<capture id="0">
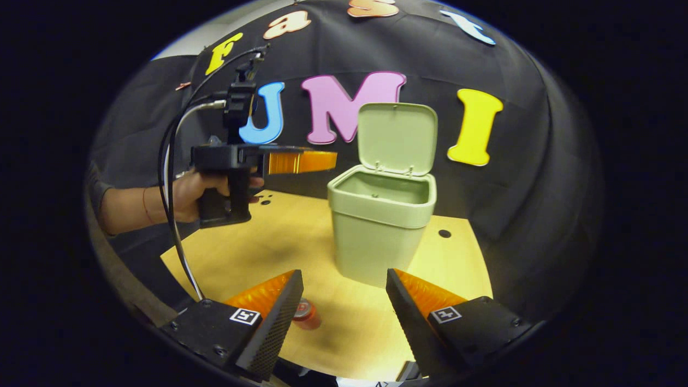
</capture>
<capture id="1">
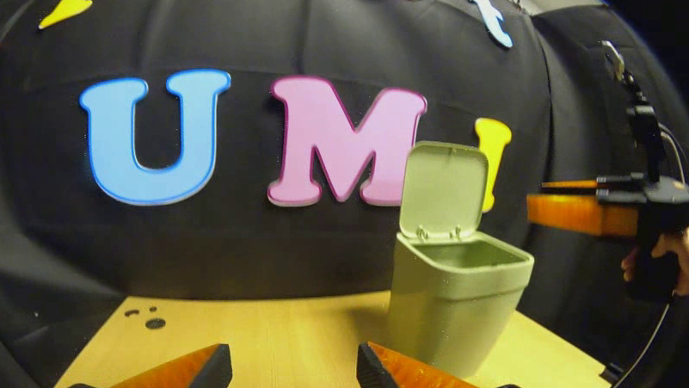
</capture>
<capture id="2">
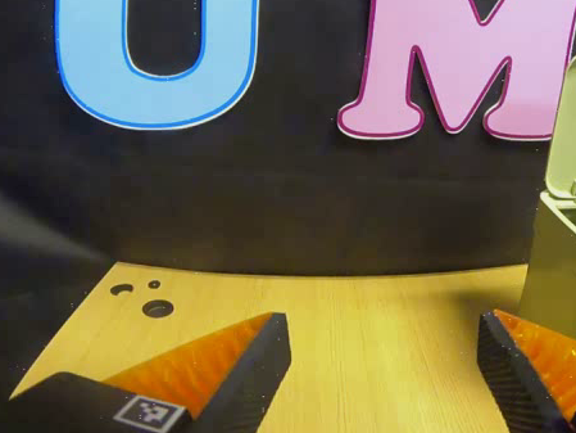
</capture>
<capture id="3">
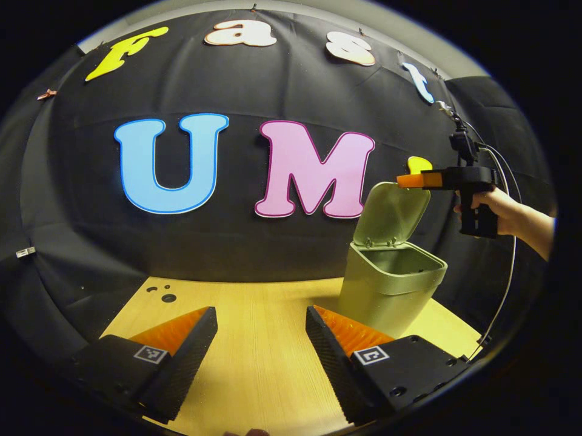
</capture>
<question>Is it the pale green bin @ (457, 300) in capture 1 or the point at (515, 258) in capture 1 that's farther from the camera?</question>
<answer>Of the two, the pale green bin @ (457, 300) in capture 1 and the point at (515, 258) in capture 1, the farther is the point at (515, 258) in capture 1.</answer>
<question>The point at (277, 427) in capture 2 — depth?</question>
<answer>From where the picture was taken, the point at (277, 427) in capture 2 is about 43.4 centimetres away.</answer>
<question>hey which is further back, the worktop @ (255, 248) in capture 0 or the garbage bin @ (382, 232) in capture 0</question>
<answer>Depth comparison of the worktop @ (255, 248) in capture 0 and the garbage bin @ (382, 232) in capture 0: the farther is the worktop.</answer>
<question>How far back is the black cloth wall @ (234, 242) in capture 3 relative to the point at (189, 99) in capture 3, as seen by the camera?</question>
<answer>The depth gap between the point at (189, 99) in capture 3 and the farther black cloth wall @ (234, 242) in capture 3 is 20.5 centimetres.</answer>
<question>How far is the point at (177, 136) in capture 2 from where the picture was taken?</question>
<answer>The distance between the lens and the point at (177, 136) in capture 2 is 53.8 centimetres.</answer>
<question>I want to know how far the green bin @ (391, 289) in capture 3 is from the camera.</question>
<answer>The camera sees the green bin @ (391, 289) in capture 3 at a depth of 29.9 centimetres.</answer>
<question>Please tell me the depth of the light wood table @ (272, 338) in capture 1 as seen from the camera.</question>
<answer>The light wood table @ (272, 338) in capture 1 lies at roughly 50.3 centimetres from the camera.</answer>
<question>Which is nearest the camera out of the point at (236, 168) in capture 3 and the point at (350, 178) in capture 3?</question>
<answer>The point at (236, 168) in capture 3 and the point at (350, 178) in capture 3 differ in depth, and the closer of them is the point at (236, 168) in capture 3.</answer>
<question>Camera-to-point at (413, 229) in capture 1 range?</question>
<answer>The point at (413, 229) in capture 1 sits 52.5 centimetres from the camera.</answer>
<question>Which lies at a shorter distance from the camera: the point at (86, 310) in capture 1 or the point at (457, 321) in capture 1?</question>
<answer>From the camera's viewpoint, the closer of the point at (86, 310) in capture 1 and the point at (457, 321) in capture 1 is the point at (457, 321) in capture 1.</answer>
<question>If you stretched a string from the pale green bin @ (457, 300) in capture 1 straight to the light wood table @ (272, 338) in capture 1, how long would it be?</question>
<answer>The direct distance between the pale green bin @ (457, 300) in capture 1 and the light wood table @ (272, 338) in capture 1 works out to 40.1 centimetres.</answer>
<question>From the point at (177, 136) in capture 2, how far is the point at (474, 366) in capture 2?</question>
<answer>Straight-line distance, the point at (177, 136) in capture 2 to the point at (474, 366) in capture 2: 53.2 centimetres.</answer>
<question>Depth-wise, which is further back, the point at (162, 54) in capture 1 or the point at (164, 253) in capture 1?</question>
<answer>As for the point at (162, 54) in capture 1 and the point at (164, 253) in capture 1, the farther away is the point at (164, 253) in capture 1.</answer>
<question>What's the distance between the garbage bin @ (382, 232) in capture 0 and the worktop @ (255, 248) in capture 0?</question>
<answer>The 3D distance between the garbage bin @ (382, 232) in capture 0 and the worktop @ (255, 248) in capture 0 comes to 43.9 centimetres.</answer>
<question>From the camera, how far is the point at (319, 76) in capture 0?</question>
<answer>The z-distance from the camera to the point at (319, 76) in capture 0 is 47.1 centimetres.</answer>
